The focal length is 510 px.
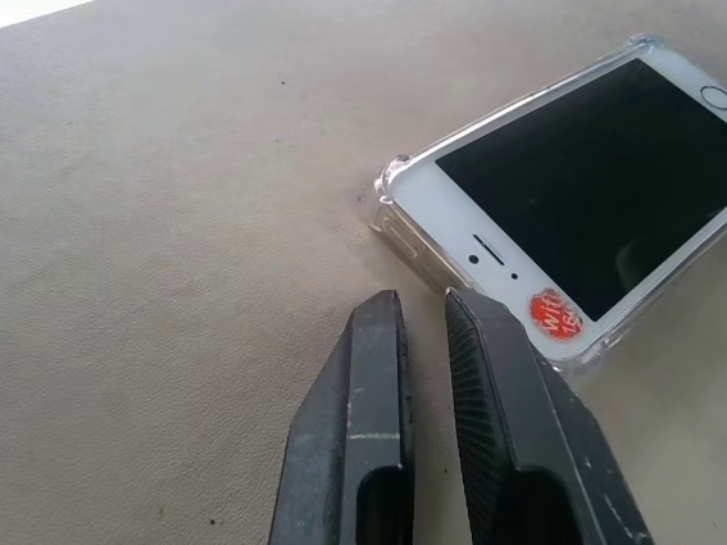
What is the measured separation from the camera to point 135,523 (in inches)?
3.12

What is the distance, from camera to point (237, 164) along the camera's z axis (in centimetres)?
13.0

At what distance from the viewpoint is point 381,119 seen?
12.8 centimetres

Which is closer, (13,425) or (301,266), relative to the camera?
(13,425)

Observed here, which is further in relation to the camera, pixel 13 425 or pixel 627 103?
pixel 627 103

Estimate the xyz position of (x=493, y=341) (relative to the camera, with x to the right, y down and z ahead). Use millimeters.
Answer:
(25, 14, 99)

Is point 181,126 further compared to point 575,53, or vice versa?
point 575,53

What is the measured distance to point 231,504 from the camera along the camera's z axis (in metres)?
0.082

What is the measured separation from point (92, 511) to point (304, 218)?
0.074m

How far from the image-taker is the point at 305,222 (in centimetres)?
12.4

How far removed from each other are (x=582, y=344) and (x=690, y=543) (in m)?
0.043

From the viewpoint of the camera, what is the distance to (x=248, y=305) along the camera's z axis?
0.107 meters

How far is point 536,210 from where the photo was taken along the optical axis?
0.377ft

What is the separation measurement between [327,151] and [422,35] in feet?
0.172

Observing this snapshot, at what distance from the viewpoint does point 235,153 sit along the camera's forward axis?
0.432ft

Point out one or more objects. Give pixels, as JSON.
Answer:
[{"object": "clear plastic phone case", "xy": [395, 209]}]

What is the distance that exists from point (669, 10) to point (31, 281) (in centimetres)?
24.5

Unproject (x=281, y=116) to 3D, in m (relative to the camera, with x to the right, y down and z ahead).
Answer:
(-0.023, -0.045, 0.146)
